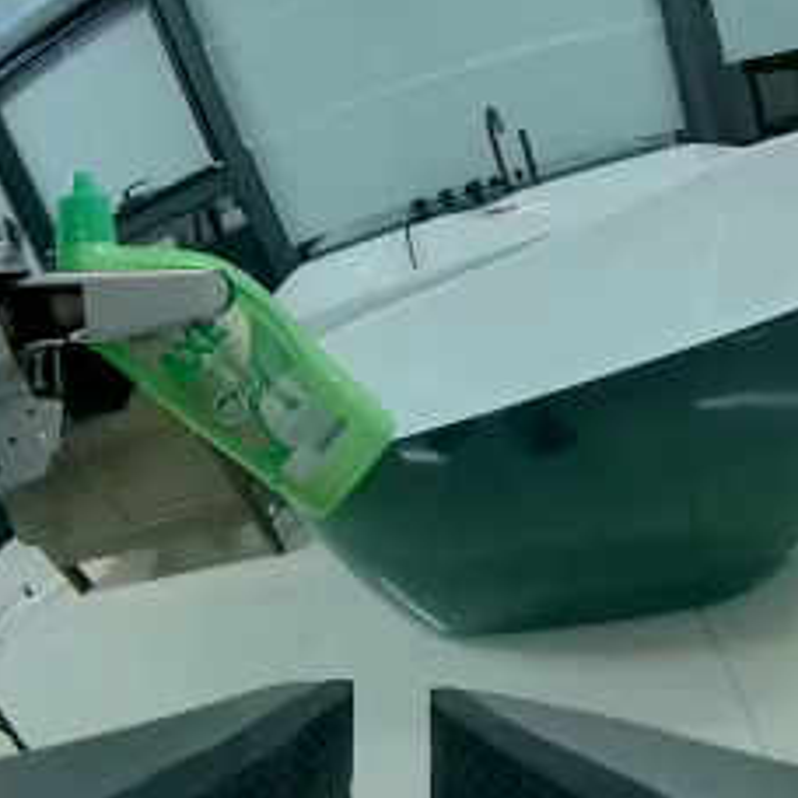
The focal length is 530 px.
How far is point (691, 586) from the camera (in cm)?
76.2
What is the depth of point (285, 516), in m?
1.51
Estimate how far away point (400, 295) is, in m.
1.12
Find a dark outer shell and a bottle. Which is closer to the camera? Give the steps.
Dark outer shell: pixel (796, 351), depth ≈ 47.7 cm
Bottle: pixel (215, 379), depth ≈ 27.5 cm
Comparison: 27.5 < 47.7
Closer to the camera: bottle
